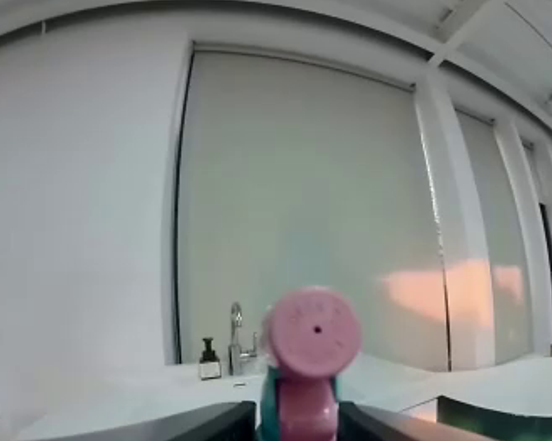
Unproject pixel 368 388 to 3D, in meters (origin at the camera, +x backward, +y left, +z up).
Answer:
(-0.551, -0.247, -0.445)

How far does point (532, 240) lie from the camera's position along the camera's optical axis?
4.986 feet

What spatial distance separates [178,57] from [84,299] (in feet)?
4.092

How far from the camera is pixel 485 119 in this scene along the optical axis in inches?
80.11

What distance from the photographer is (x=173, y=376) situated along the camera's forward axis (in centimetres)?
74.6

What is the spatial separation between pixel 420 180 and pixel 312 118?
80.1 cm

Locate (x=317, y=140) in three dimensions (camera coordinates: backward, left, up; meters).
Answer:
(-1.458, -0.233, 0.467)

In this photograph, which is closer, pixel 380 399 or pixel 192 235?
pixel 380 399

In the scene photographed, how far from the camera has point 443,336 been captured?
120.2 cm

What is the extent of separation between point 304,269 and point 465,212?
1093 mm

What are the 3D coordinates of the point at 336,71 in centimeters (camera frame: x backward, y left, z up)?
(-173.3, -40.4, 108.6)

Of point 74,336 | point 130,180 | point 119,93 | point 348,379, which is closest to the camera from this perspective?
point 348,379

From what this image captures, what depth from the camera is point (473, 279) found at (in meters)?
1.192

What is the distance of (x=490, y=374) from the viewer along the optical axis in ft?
2.836

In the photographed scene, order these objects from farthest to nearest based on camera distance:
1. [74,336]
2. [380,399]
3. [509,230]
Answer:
[509,230] → [74,336] → [380,399]

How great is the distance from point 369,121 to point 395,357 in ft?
4.841

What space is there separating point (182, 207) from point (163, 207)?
5.79 inches

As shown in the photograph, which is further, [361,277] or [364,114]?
[364,114]

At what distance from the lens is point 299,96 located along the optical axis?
5.093ft

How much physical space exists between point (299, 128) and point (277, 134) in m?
0.145

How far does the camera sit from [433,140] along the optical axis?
1.622m

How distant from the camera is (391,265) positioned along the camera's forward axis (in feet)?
4.201

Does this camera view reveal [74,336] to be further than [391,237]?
No
